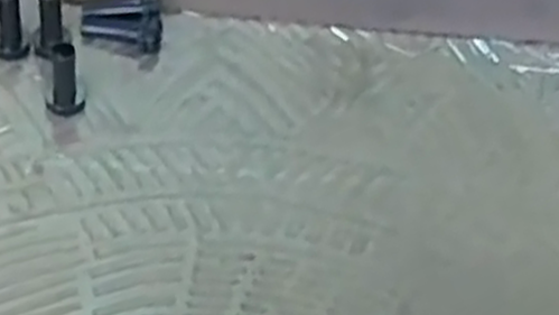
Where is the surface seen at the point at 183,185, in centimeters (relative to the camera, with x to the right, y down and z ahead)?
(-4.1, 1.2, 37.9)

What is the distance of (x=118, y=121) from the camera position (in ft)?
1.289

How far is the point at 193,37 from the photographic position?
0.433 meters

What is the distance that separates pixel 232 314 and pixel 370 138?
0.112m

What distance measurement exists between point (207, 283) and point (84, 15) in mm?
151

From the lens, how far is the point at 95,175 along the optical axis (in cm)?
37.2

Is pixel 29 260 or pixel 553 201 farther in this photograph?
pixel 553 201

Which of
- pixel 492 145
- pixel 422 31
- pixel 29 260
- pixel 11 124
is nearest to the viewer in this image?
pixel 29 260

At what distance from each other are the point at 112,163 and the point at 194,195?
38 mm

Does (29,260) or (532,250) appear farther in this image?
(532,250)

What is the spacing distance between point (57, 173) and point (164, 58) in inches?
3.26

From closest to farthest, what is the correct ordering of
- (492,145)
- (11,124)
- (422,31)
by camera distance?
(11,124)
(492,145)
(422,31)

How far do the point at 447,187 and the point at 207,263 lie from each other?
11.4cm

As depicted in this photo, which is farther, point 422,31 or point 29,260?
point 422,31

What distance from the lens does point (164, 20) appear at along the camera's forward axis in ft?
1.436

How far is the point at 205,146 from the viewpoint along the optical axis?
0.394 metres

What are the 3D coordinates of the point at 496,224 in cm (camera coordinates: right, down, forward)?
(9.2, 2.8, 39.4)

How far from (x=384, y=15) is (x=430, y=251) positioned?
139mm

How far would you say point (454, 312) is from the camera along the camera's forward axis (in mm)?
364

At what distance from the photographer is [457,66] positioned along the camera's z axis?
1.481ft

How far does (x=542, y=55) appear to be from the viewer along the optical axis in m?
0.467

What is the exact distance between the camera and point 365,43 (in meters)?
0.452

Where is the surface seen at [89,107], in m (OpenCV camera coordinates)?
(-0.086, -0.023, 0.394)
